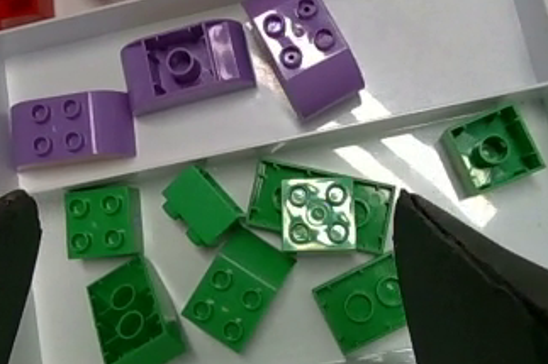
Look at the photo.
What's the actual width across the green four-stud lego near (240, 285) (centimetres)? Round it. about 3 cm
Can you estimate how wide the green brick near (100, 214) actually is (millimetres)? about 36 mm
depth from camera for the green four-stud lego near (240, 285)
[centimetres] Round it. about 30 cm
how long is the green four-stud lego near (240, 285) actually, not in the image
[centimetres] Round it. about 5 cm
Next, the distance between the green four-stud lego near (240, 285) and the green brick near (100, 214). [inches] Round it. about 3 in
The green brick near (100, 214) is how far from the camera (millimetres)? about 312 mm
